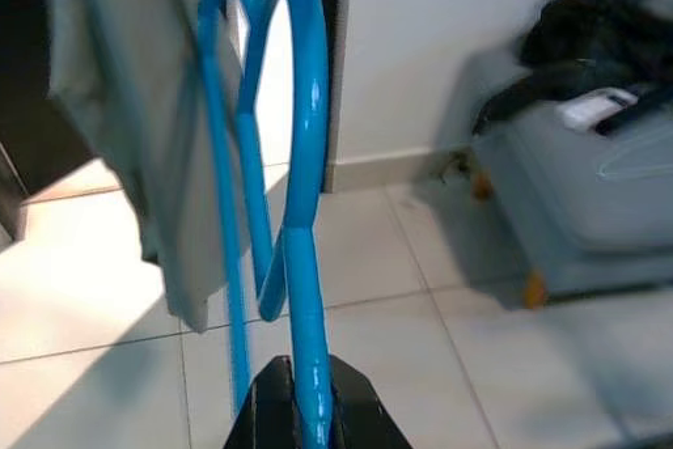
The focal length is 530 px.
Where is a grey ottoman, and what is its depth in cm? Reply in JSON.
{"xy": [588, 200], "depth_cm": 81.2}
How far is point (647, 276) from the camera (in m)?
0.92
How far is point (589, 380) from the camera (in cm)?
96.3
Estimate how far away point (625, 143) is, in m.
0.84
